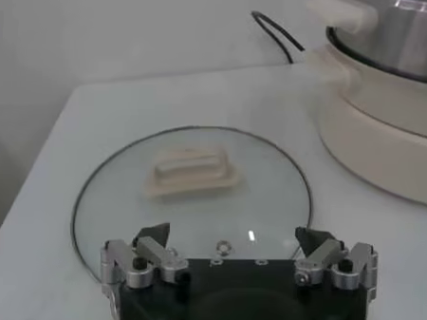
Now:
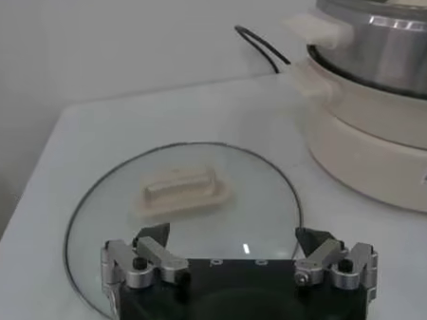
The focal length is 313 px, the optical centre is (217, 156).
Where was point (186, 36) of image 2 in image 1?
[201, 20]
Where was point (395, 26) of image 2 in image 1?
[422, 9]
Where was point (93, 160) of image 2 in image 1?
[103, 139]
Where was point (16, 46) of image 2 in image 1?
[31, 21]
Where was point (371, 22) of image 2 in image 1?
[397, 5]
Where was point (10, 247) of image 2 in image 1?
[19, 218]
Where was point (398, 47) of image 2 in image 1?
[423, 31]
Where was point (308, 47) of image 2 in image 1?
[328, 31]
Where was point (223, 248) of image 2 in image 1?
[230, 232]
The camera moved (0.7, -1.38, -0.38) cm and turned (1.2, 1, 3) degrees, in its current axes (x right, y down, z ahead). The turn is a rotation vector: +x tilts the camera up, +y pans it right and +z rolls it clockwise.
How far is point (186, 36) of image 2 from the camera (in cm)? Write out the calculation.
In image 1: (201, 20)
Lens distortion: small
Corrected for the turn = (201, 20) rotated by (-1.2, -1, -3) degrees = (189, 29)
Parallax in y = 29 - 36 = -7 px, too small to triangulate
Depth: about 60.4 cm
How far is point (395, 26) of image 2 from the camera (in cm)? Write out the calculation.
In image 1: (422, 9)
Lens distortion: small
Corrected for the turn = (422, 9) rotated by (-1.2, -1, -3) degrees = (405, 8)
Parallax in y = 8 - 26 = -18 px
Pixels from centre = 8 - 156 = -148 px
Depth = (focal length * move down - pixels from centre * move ahead) / parallax = (313 * (-1.38) - (-148) * (-0.38)) / (-18) = (-431.94 - 56.24) / (-18) = -488.18 / (-18) = 27.1 cm
